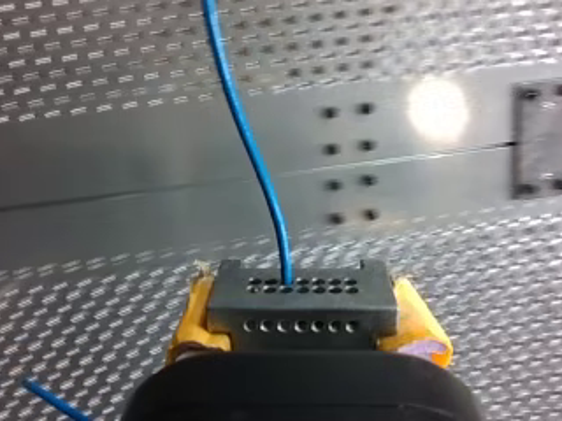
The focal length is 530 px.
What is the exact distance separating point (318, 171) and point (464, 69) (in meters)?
0.147

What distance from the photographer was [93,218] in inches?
17.40

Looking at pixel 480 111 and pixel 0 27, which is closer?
pixel 0 27

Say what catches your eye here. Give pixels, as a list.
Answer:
- dark connector (302, 288)

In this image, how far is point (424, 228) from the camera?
0.465 m

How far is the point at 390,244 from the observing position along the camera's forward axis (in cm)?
46.6

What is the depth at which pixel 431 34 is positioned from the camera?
43.3 cm

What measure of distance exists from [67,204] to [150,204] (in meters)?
0.066

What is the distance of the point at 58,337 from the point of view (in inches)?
18.08

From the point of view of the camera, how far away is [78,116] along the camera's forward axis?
0.426 m

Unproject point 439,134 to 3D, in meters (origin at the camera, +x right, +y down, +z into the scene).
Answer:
(0.135, -0.065, 0.449)

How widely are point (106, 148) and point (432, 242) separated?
0.290 m

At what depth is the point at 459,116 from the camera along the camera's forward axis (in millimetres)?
447

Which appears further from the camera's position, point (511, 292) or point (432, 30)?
point (511, 292)

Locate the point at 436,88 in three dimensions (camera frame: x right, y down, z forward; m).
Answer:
(0.130, -0.102, 0.441)

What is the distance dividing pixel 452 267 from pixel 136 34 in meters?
0.331

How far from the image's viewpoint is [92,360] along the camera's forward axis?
0.466m

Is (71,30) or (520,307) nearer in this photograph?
(71,30)
